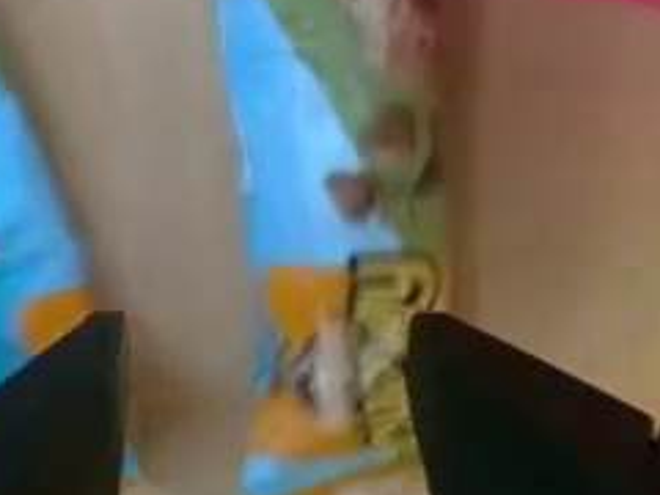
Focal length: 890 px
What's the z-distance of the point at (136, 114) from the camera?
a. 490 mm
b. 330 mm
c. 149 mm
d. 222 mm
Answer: c
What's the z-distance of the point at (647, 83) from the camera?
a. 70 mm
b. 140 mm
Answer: b
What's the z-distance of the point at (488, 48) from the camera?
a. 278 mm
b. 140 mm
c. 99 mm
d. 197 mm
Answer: b
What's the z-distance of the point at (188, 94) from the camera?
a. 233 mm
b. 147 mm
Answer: b
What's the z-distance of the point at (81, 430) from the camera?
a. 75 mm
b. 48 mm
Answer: a
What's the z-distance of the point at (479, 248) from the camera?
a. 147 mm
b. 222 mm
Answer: a
